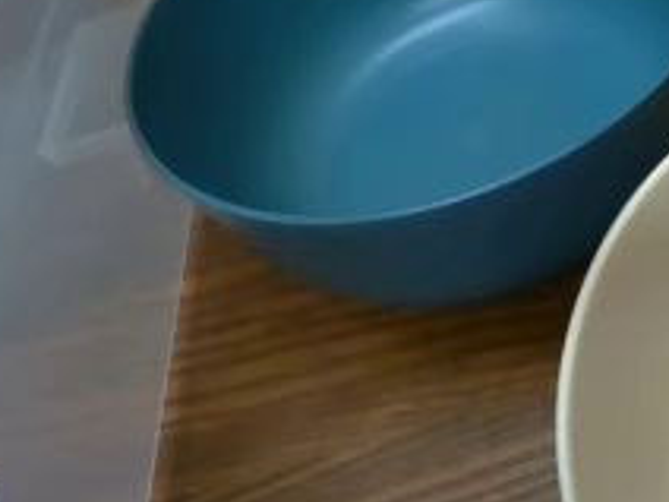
Seen from the camera, pixel (418, 153) lies at a depth of 31 cm.
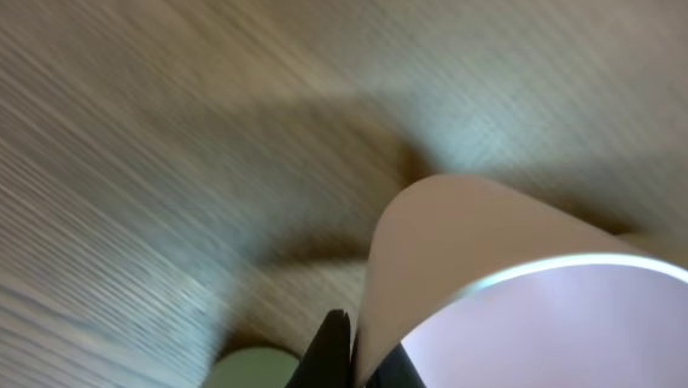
Seen from the camera, pixel (187, 122) lies at a depth of 17 cm.
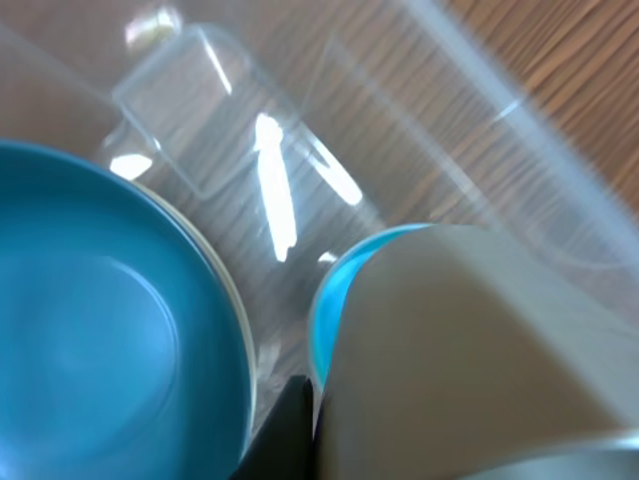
Seen from the camera, pixel (268, 59) lies at a depth of 24 cm.
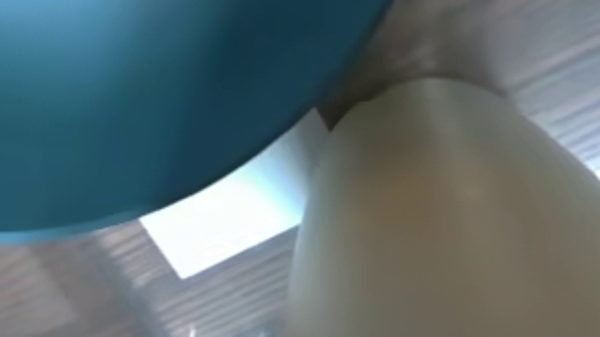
Seen from the camera, pixel (592, 163) lies at a depth of 21 cm.
